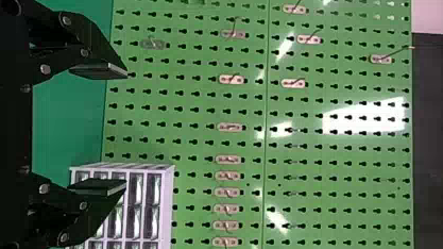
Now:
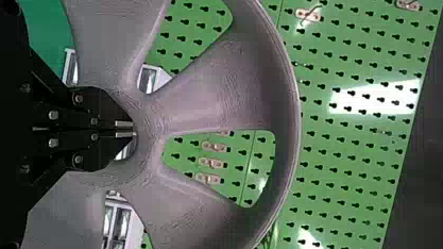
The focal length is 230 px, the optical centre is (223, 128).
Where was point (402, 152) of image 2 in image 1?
[409, 196]
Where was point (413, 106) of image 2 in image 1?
[409, 150]
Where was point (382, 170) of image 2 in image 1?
[395, 218]
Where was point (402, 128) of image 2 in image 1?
[403, 172]
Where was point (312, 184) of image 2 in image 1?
[330, 245]
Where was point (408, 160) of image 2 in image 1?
[416, 198]
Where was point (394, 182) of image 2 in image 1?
[409, 227]
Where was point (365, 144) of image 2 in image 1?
[372, 194]
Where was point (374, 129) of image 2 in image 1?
[377, 178]
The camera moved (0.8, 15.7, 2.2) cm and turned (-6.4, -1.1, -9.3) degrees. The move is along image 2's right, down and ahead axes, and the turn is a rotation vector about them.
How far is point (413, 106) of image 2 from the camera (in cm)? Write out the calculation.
In image 1: (409, 150)
Lens distortion: small
With the camera's turn undone = (409, 150) rotated by (6.4, 1.1, 9.3) degrees = (410, 155)
Parallax in y = 155 − 106 = 49 px
Pixels from centre = 155 − 128 = 27 px
Depth = (focal length × move down − pixels from centre × move ahead) ÷ parallax = (230 × 15.7 − 27 × 2.2) ÷ 49 = (3611 − 59.4) ÷ 49 = 3551.6 ÷ 49 = 72.5 cm
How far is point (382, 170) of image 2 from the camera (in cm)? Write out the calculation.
In image 1: (395, 218)
Lens distortion: small
With the camera's turn undone = (395, 218) rotated by (6.4, 1.1, 9.3) degrees = (380, 216)
Parallax in y = 216 − 170 = 46 px
Pixels from centre = 216 − 128 = 88 px
Depth = (focal length × move down − pixels from centre × move ahead) ÷ parallax = (230 × 15.7 − 88 × 2.2) ÷ 46 = (3611 − 193.6) ÷ 46 = 3417.4 ÷ 46 = 74.3 cm
